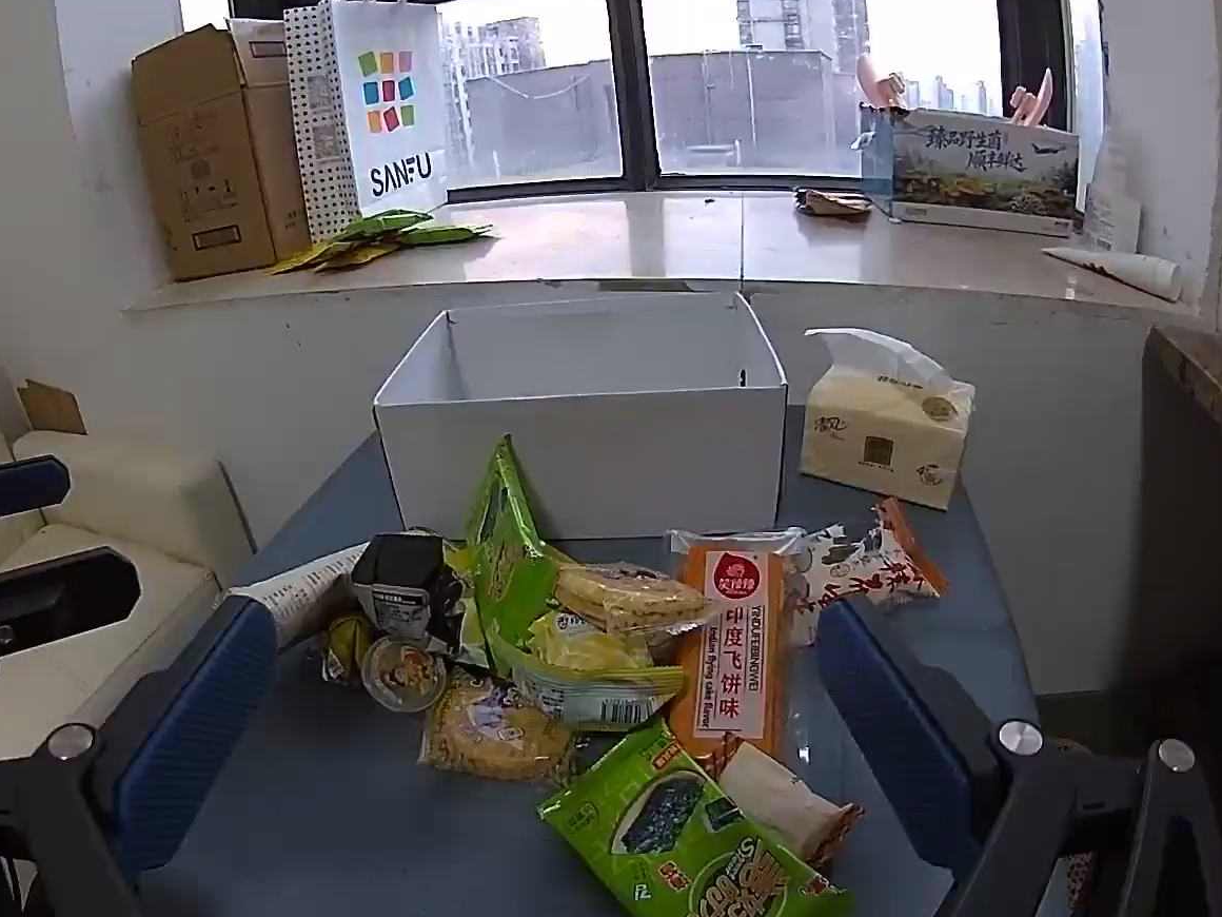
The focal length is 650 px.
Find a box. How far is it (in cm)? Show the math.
Pixel: (643, 411)
Edges: (381, 431), (784, 405)
Size in pixels = sqrt((784 - 381)**2 + (431 - 405)**2) = 404 px
Real size ~ 27.9 cm
Depth = focal length * real size / size in pixels = 650 * 27.9 / 404 = 44.9 cm
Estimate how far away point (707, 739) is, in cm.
28.9
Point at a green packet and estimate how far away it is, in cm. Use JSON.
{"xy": [718, 896], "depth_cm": 21.0}
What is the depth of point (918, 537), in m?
0.419
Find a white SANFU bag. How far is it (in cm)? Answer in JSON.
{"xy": [368, 97], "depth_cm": 91.8}
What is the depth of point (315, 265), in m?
0.840
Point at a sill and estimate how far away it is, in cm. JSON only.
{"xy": [636, 239], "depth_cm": 75.6}
